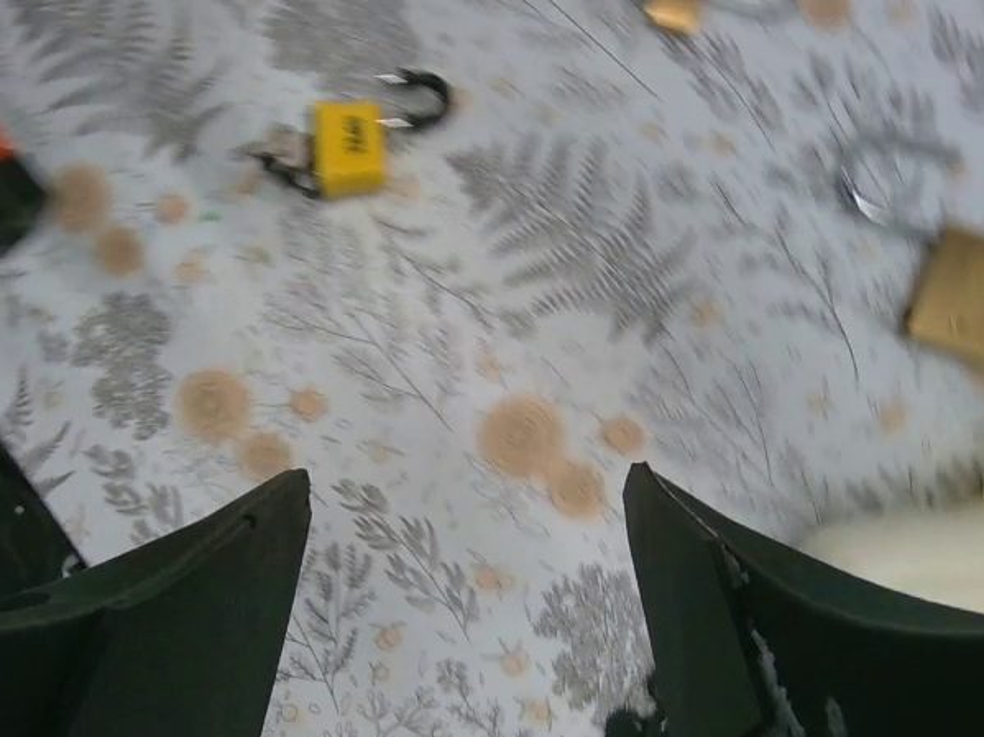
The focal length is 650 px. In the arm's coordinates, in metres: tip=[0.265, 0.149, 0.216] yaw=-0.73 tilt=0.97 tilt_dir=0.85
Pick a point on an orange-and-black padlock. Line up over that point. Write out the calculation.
Orange-and-black padlock: at (332, 163)
Where the gripper would land: (480, 472)
Gap right in the image ≈ -0.076 m
Gap up in the image ≈ 0.160 m
Image right, in the arm's axes = (cos(yaw), sin(yaw)) = (cos(-0.73), sin(-0.73)) = (0.745, -0.667)
Image up, in the arm's axes = (-sin(yaw), cos(yaw)) = (0.667, 0.745)
Move = gap right * image right + gap up * image up = -0.076 * (0.745, -0.667) + 0.160 * (0.667, 0.745) = (0.050, 0.170) m
Goal = tip + move = (0.265, 0.149) + (0.050, 0.170) = (0.315, 0.319) m
Length of the move = sqrt(0.050^2 + 0.170^2) = 0.177 m
Lined up before moving (within 0.02 m)? 0.177 >= 0.02, so no
